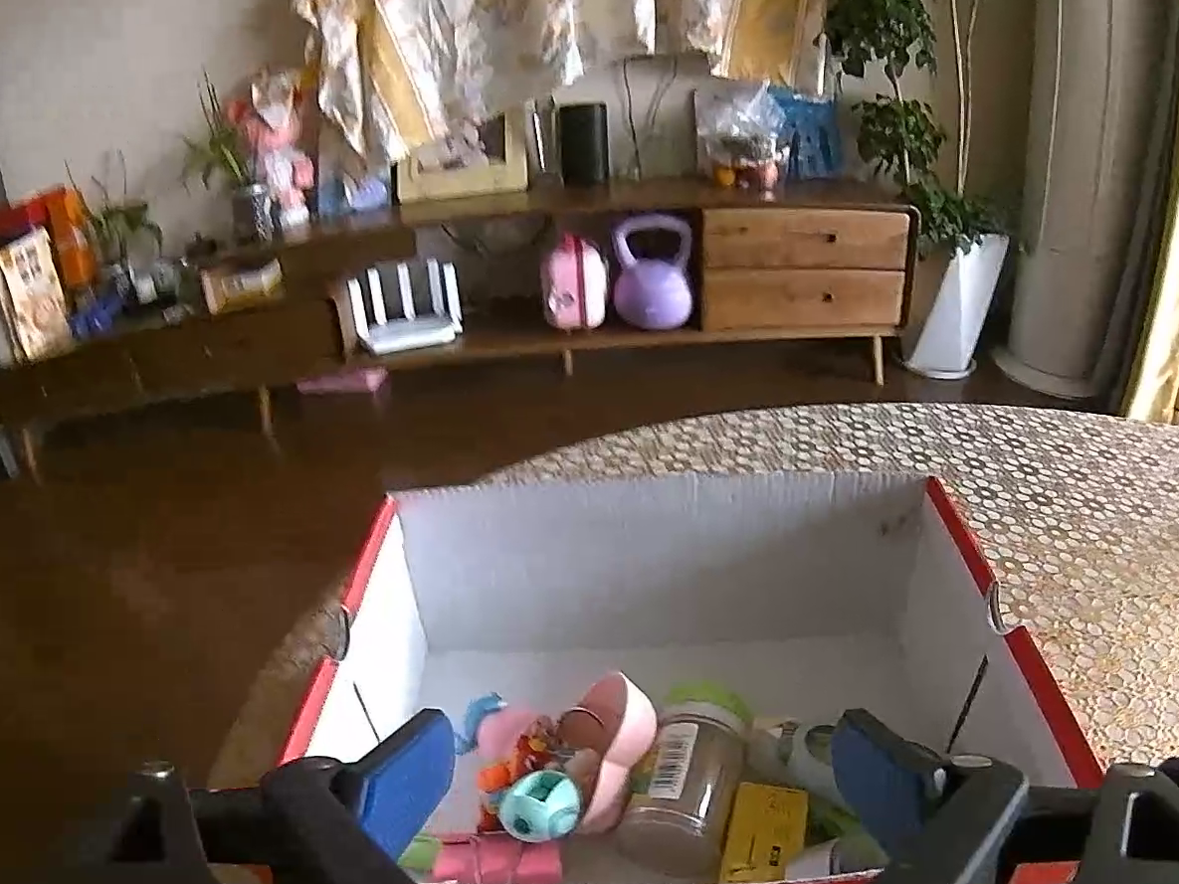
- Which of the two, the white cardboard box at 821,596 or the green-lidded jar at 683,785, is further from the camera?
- The white cardboard box, by depth.
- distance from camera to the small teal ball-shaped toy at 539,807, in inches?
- The depth is 11.0 inches.
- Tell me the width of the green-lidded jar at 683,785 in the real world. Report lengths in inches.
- Close to 1.7 inches.
